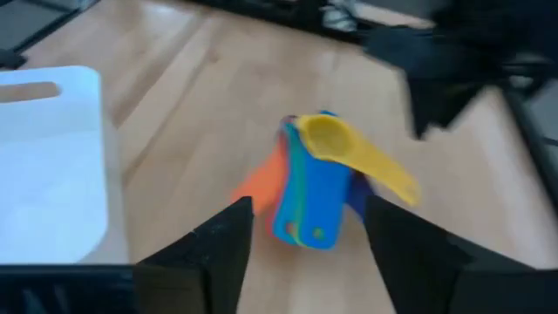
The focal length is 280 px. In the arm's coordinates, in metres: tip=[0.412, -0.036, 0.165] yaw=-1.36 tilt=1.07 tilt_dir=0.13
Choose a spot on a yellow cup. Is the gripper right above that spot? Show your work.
Yellow cup: pixel (330, 139)
Going straight down, the gripper lands at: (264, 310)
Error right in the image: about 0.051 m
Error up in the image: about 0.131 m
Image right, in the arm's axes = (cos(yaw), sin(yaw)) = (cos(-1.36), sin(-1.36)) = (0.209, -0.978)
Image up, in the arm's axes = (-sin(yaw), cos(yaw)) = (0.978, 0.209)
Move = error right * image right + error up * image up = 0.051 * (0.209, -0.978) + 0.131 * (0.978, 0.209) = (0.139, -0.022) m
Goal = tip + move = (0.412, -0.036) + (0.139, -0.022) = (0.551, -0.058) m
Length of the move = sqrt(0.139^2 + (-0.022)^2) = 0.141 m
Lined up (within 0.02 m)? 0.141 >= 0.02, so no
